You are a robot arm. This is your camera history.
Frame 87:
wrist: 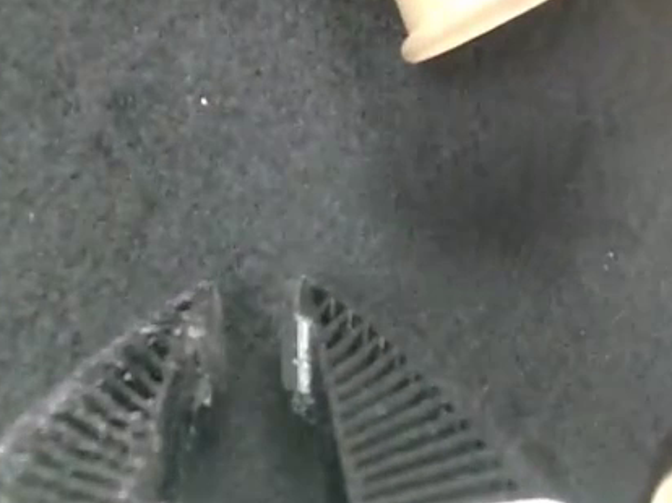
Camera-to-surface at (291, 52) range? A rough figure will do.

143 mm.

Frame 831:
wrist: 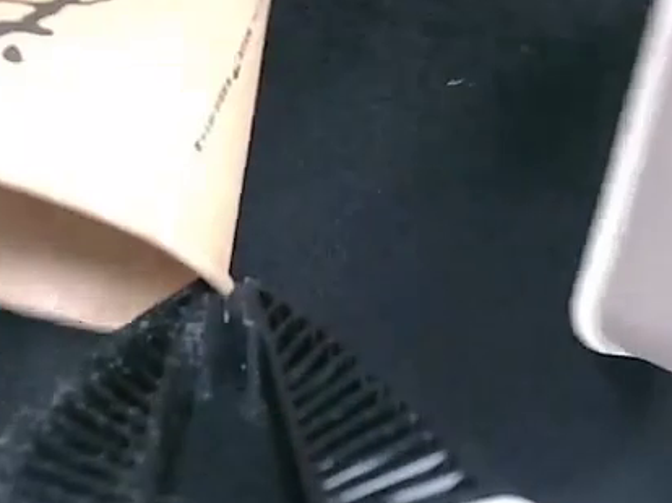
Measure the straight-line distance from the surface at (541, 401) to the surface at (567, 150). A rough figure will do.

84 mm.

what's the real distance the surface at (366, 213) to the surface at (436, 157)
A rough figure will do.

29 mm.

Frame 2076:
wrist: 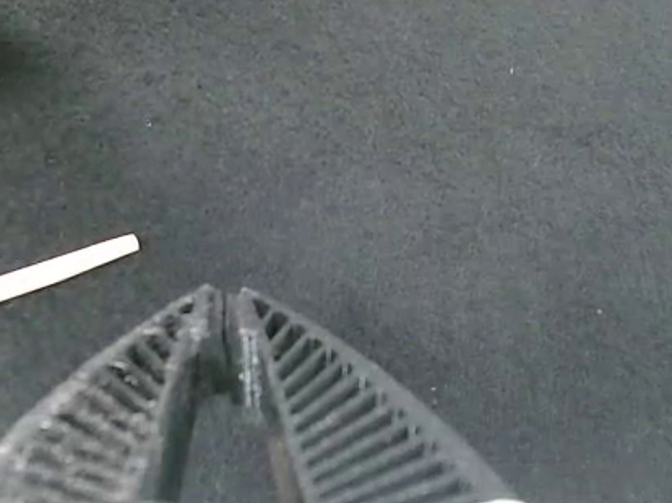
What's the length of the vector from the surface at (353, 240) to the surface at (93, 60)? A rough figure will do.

89 mm.

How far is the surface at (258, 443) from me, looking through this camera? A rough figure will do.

171 mm.

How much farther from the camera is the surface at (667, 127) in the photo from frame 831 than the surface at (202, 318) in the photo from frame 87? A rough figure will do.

120 mm.

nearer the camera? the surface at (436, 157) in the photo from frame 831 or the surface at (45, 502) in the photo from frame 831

The surface at (45, 502) in the photo from frame 831.

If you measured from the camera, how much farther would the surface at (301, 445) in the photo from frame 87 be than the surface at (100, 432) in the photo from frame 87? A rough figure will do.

47 mm.

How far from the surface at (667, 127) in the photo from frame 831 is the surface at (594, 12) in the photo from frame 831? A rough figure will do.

43 mm.

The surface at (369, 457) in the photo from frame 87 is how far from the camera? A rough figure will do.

92 mm.

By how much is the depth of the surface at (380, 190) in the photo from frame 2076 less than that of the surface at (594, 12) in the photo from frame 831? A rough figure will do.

35 mm.

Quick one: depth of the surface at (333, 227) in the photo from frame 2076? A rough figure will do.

198 mm.

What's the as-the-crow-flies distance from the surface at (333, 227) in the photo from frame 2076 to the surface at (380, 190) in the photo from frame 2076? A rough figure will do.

19 mm.

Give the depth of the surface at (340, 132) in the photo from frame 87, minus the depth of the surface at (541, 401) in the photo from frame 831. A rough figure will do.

-114 mm.

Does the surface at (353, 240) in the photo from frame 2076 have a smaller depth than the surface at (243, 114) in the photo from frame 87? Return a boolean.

False

